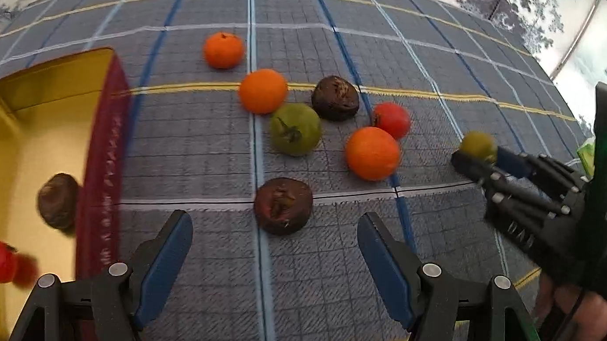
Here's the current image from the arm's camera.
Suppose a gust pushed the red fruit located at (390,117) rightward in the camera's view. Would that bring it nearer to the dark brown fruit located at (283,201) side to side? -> no
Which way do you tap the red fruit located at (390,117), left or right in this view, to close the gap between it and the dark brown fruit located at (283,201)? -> left
